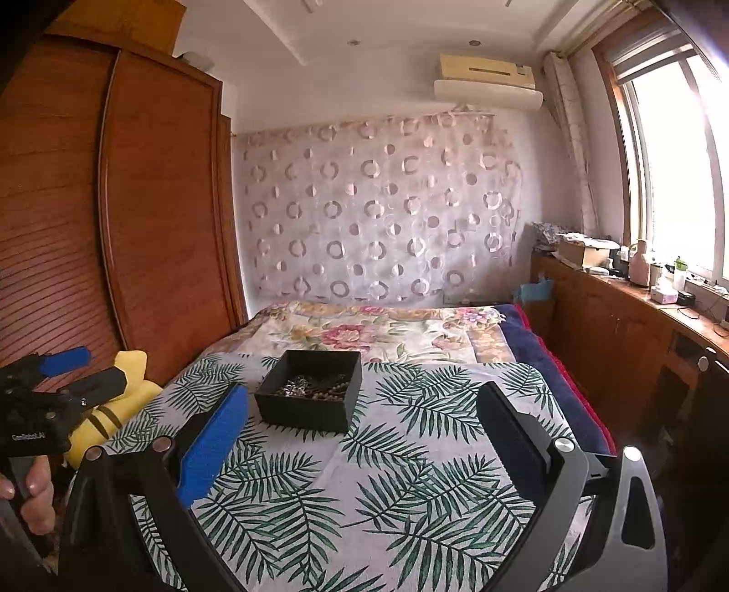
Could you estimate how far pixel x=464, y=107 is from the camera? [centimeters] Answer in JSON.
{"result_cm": 169}
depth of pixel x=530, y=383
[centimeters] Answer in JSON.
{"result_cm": 39}
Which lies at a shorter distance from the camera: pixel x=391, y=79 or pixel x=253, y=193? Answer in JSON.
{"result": "pixel x=391, y=79"}
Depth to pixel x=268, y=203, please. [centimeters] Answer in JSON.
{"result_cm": 216}
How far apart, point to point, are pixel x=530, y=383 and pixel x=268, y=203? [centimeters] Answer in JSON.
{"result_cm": 230}
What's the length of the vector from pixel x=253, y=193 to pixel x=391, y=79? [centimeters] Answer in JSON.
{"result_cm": 152}
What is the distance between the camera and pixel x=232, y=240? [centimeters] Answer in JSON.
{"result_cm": 217}
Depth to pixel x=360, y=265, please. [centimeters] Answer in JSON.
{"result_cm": 223}
